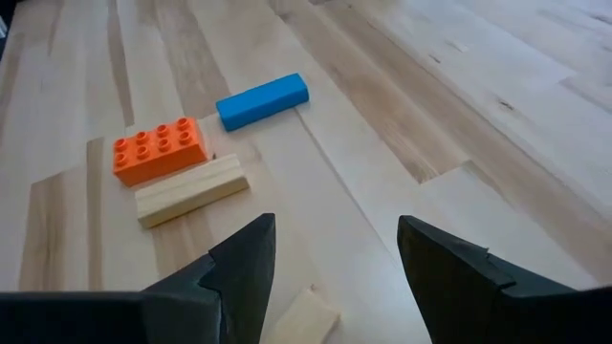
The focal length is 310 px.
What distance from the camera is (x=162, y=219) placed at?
0.209 m

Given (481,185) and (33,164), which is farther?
(33,164)

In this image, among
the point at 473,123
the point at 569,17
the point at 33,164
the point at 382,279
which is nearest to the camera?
the point at 382,279

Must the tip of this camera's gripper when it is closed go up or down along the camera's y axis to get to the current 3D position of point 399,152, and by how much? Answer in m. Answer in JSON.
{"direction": "up", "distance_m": 0.034}

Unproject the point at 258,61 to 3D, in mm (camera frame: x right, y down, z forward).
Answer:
(-53, -113, 311)

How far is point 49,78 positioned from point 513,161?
17.90 inches

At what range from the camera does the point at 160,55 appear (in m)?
0.338

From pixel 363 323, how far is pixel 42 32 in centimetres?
52.5

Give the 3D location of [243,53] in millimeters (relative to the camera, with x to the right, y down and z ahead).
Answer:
(-70, -125, 322)

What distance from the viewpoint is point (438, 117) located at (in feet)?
0.791

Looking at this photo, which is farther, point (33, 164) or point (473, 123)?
point (33, 164)

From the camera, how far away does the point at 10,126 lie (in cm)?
29.5

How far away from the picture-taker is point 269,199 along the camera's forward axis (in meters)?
0.215

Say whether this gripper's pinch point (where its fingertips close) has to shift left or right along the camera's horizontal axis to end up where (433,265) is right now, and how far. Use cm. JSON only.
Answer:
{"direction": "right", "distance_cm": 2.1}

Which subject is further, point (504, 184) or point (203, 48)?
point (203, 48)

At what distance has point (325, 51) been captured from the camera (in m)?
0.308

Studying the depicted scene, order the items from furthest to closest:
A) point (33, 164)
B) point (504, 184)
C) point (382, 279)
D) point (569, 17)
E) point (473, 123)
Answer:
point (569, 17) > point (33, 164) > point (473, 123) > point (504, 184) > point (382, 279)

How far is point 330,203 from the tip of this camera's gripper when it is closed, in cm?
9.9

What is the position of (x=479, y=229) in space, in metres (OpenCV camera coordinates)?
(0.102, 0.034, 0.186)

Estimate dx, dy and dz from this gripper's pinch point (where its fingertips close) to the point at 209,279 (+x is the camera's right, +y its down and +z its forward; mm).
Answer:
(-31, 3, -47)

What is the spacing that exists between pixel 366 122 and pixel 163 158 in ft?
0.511

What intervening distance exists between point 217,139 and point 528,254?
0.227 metres

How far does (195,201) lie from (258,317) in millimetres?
142

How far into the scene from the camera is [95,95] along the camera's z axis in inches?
12.16

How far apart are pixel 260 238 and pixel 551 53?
12.47 inches

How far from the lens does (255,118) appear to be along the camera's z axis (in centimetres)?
25.9

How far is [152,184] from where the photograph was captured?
0.233m
